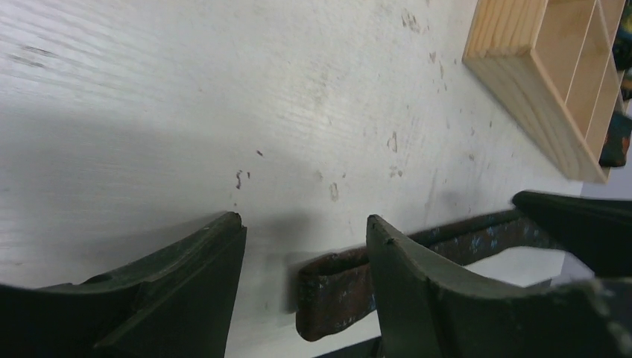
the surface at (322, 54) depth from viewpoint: 169 millimeters.
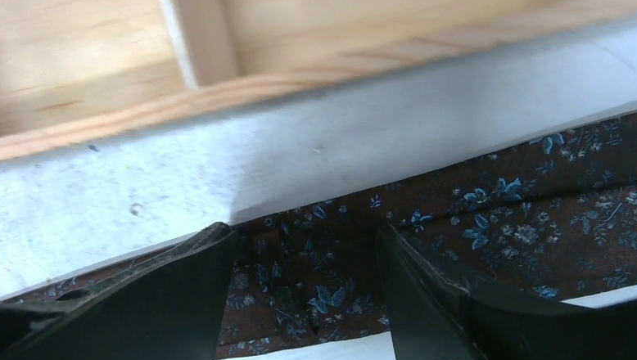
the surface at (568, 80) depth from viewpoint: 136 millimeters.
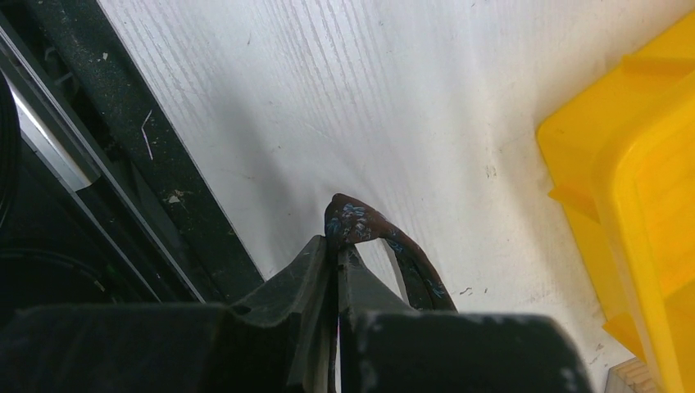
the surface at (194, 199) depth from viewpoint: 180 millimeters.
